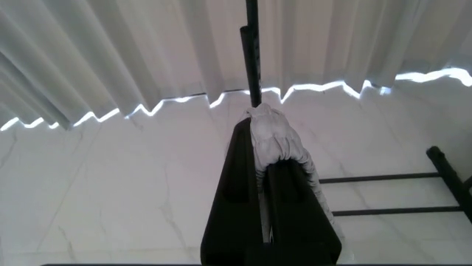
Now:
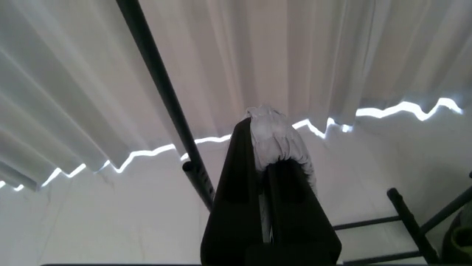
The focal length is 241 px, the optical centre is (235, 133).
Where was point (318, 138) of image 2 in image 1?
[353, 99]
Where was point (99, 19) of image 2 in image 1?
out of view
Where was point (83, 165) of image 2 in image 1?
[116, 110]
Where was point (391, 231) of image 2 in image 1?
[428, 186]
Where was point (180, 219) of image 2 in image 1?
[207, 161]
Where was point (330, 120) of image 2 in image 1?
[366, 82]
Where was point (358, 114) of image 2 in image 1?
[397, 77]
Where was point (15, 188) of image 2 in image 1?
[50, 125]
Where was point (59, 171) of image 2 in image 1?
[91, 114]
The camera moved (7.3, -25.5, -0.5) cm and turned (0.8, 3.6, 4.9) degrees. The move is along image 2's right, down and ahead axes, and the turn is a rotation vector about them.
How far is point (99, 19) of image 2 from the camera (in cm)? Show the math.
In image 1: out of view, so can't triangulate
Depth by eye: about 85.4 cm
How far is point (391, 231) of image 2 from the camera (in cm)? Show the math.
In image 1: (428, 186)
Lens distortion: small
Without the rotation = (428, 186) rotated by (-0.8, -3.6, -4.9) degrees = (408, 172)
Disparity in y = 172 - 231 = -59 px
Pixels from centre = 172 - 133 = 39 px
Depth = (focal length * move down - pixels from centre * move ahead) / disparity = (241 * (-25.5) - 39 * (-0.5)) / (-59) = (-6145.5 - (-19.5)) / (-59) = -6126 / (-59) = 103.8 cm
